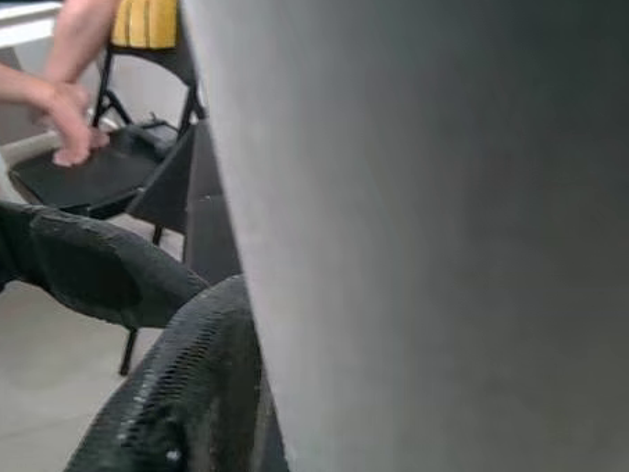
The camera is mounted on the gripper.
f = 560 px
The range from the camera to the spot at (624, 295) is 0.047 m.
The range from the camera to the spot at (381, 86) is 0.043 m.
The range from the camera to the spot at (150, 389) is 0.066 m.
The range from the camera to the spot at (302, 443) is 0.062 m.
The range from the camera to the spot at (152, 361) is 0.070 m.
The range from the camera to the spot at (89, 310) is 0.185 m.
